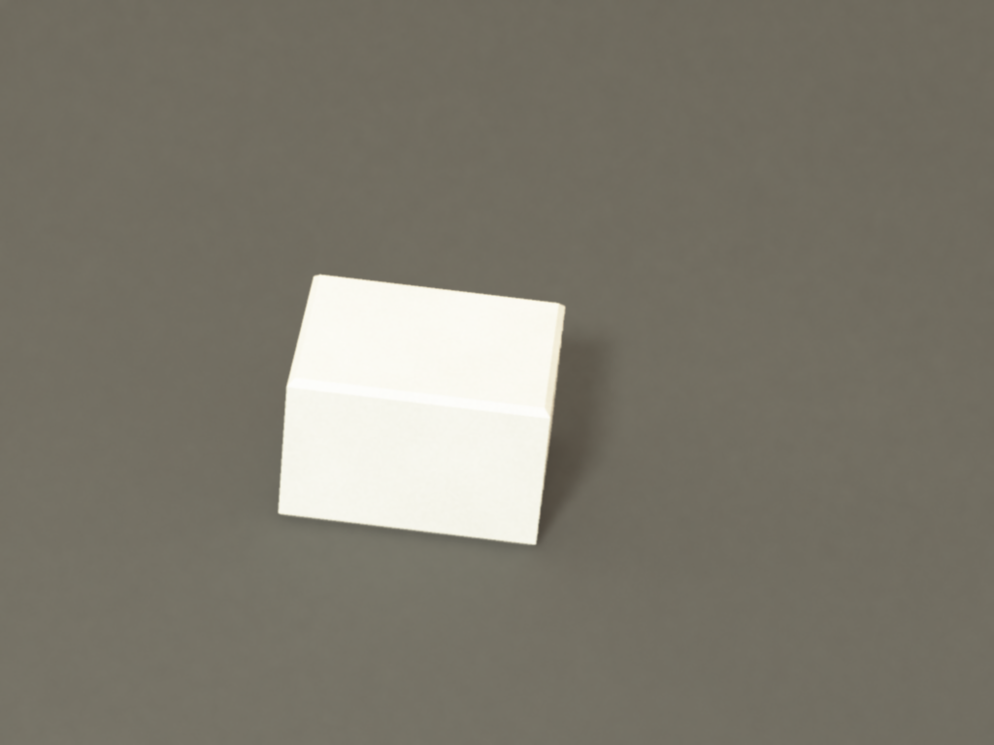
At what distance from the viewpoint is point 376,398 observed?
0.644 meters

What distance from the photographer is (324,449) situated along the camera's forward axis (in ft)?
2.136

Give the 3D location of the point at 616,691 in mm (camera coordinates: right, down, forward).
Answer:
(20, 54, 627)

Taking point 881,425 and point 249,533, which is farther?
point 881,425

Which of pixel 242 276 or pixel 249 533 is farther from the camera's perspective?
pixel 242 276

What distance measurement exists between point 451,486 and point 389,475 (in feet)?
0.036

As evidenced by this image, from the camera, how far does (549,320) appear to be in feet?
2.190

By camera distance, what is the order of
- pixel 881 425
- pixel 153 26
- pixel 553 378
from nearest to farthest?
pixel 553 378 → pixel 881 425 → pixel 153 26

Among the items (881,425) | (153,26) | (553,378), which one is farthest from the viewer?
(153,26)

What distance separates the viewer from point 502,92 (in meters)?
0.797

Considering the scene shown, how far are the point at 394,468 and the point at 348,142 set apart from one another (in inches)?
5.44

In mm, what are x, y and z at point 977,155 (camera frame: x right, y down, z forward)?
(102, -46, 792)

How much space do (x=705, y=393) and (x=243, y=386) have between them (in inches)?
3.44

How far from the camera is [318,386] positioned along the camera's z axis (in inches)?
25.38

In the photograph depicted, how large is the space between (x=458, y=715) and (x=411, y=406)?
5.8 cm

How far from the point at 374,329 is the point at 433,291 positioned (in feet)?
0.057

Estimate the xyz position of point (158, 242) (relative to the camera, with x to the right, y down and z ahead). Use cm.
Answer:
(-6.7, -2.5, 73.4)

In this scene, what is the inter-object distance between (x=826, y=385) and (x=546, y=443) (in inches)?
3.36

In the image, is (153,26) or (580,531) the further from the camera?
(153,26)

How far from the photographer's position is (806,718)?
2.052ft

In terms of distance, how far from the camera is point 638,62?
81.3 cm

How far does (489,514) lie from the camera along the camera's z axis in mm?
656

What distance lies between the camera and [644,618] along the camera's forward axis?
0.645 meters
